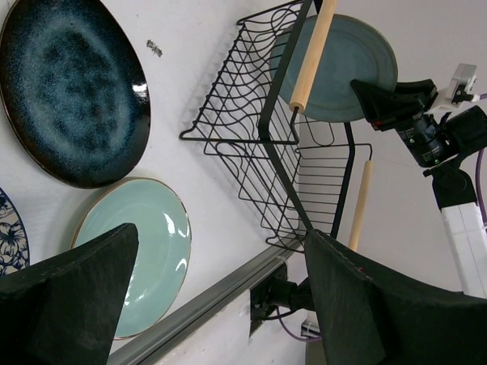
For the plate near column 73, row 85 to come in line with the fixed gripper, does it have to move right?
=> yes
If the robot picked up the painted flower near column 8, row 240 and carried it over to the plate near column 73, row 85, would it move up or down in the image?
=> up
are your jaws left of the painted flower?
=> no
